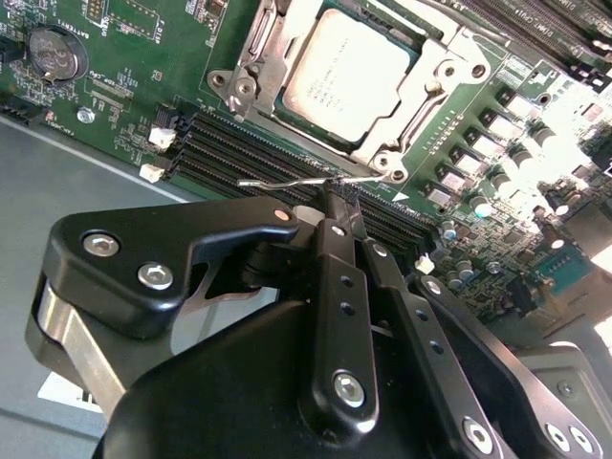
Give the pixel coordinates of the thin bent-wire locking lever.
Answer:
[278,185]

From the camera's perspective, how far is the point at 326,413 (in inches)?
2.36

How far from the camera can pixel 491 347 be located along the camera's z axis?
100 mm

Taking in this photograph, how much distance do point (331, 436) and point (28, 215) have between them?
15.2 cm

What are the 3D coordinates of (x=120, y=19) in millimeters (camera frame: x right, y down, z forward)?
(-76, -86, 154)

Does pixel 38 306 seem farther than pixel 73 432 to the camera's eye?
No

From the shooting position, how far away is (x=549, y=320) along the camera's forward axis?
0.667 ft

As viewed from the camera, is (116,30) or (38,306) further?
(116,30)

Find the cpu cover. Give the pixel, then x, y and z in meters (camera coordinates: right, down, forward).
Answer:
(427, 91), at (0.052, -0.058, 0.159)

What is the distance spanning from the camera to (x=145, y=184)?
0.639 ft

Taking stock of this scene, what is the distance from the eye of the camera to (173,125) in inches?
6.50

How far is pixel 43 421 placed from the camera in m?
0.107

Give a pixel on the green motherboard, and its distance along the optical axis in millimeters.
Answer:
(125,57), 164 millimeters

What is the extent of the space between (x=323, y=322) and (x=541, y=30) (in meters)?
0.142

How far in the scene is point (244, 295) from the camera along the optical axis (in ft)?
0.377

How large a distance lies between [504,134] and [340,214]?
0.084m

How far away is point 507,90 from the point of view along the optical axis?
0.157 metres

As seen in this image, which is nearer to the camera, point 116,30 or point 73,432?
point 73,432

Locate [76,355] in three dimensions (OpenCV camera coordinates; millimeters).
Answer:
(-43, 24, 70)

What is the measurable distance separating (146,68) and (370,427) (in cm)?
16.7
